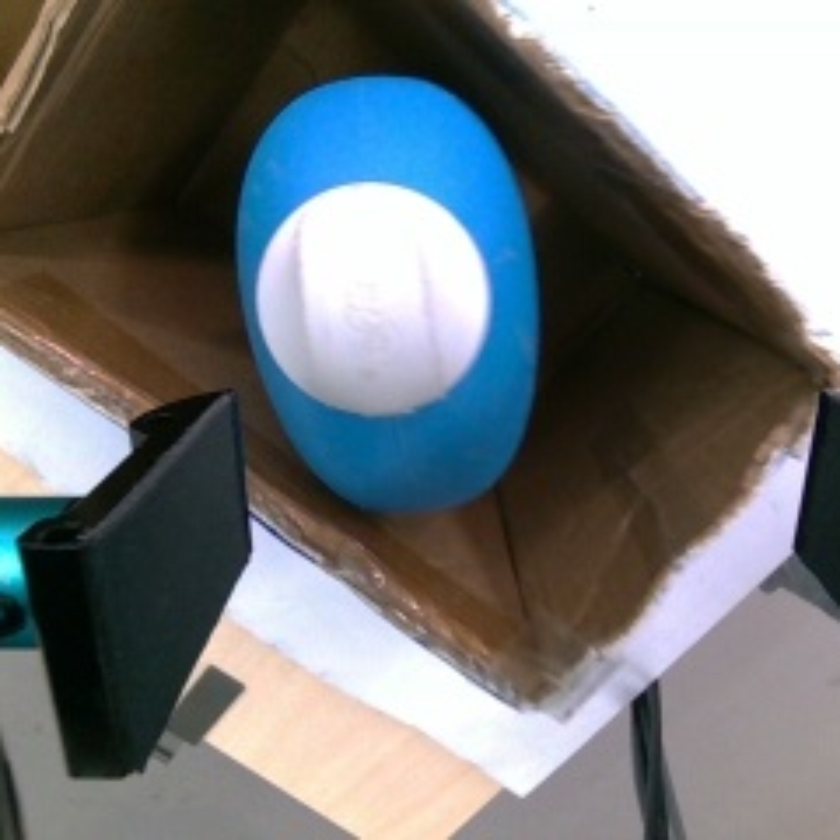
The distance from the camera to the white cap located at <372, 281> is 0.101 m.
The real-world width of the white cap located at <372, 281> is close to 0.032 m.
